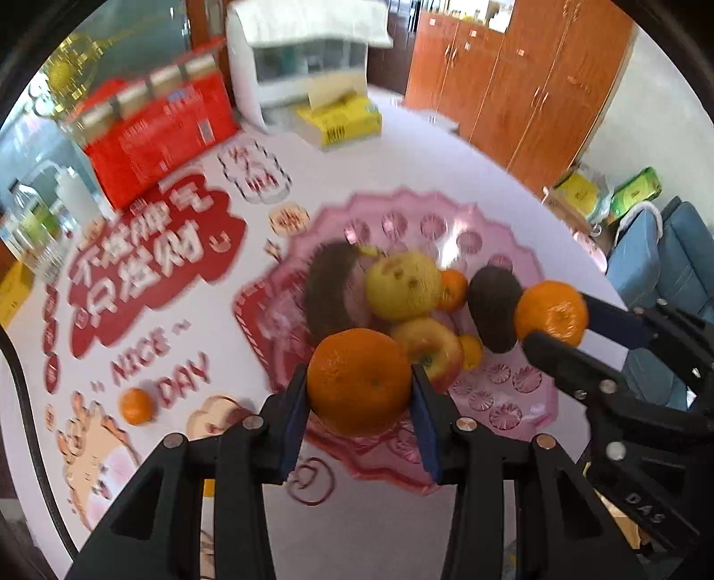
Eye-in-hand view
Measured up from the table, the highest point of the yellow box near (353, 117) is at 0.065 m.
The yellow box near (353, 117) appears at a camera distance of 0.392 m.
